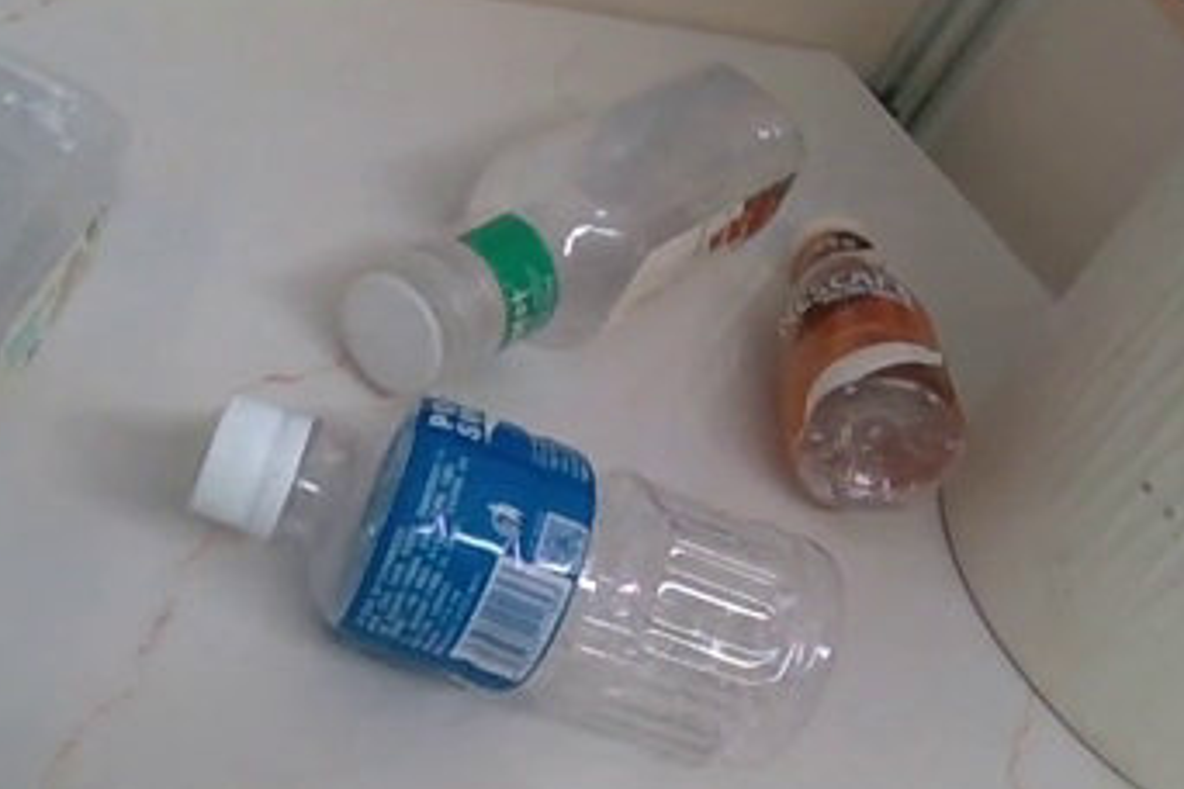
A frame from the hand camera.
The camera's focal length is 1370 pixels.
Tapping the small orange bottle located at column 870, row 403 on its right edge sends it which way, toward the centre or away from the centre of the image? Return JSON.
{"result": "toward the centre"}
Which way, left or right, is the wrong direction to pan the camera to centre the white cap located at column 254, row 455? Return JSON.
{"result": "right"}
If each half of the frame held a separate inventory, which half's inventory, right or left, would contain the white cap located at column 254, row 455? Return JSON.
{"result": "left"}
